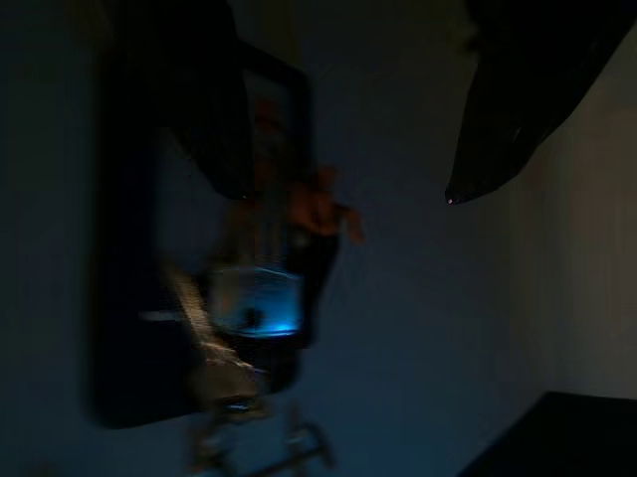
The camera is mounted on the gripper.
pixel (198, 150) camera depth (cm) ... 8.3
